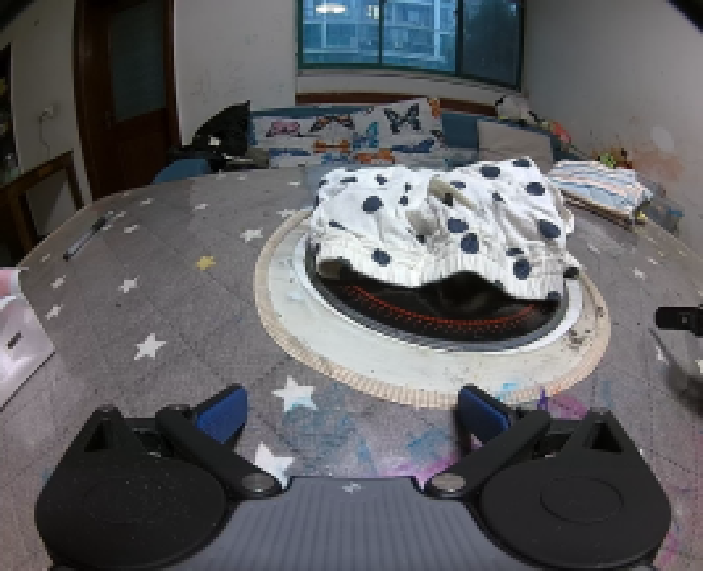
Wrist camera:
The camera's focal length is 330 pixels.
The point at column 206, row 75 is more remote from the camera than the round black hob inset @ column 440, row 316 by 132.0 centimetres.
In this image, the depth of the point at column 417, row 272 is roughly 25.0 centimetres.
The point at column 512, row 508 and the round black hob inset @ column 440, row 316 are 17.6 centimetres apart.
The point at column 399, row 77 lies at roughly 214.4 centimetres from the camera.
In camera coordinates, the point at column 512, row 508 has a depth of 4.7 centimetres.
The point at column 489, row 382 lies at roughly 17.1 centimetres from the camera.
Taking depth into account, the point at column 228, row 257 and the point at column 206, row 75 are 208.5 centimetres apart.
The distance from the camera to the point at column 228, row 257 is 27.6 centimetres.
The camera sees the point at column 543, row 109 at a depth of 217.1 centimetres.
